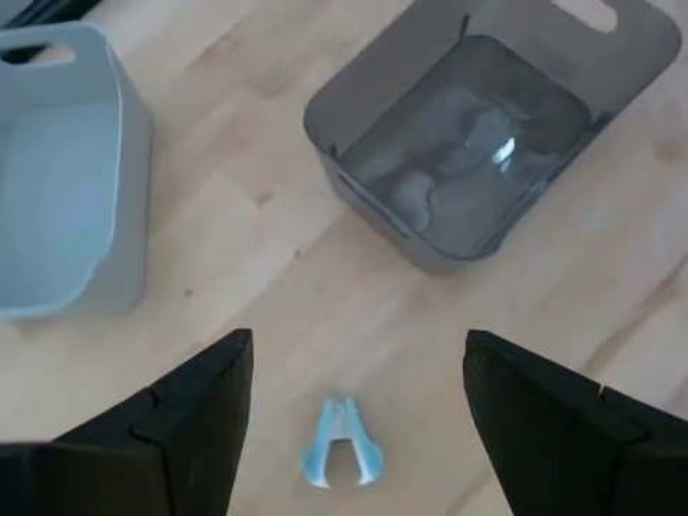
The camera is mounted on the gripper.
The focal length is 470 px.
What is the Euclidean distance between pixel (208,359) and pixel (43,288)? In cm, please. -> 32.4 cm
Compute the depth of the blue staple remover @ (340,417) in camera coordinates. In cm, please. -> 30.1 cm
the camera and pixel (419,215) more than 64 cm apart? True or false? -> false
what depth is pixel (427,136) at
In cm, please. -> 35.6 cm
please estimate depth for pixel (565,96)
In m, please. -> 0.357 m
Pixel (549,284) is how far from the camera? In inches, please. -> 12.8 in
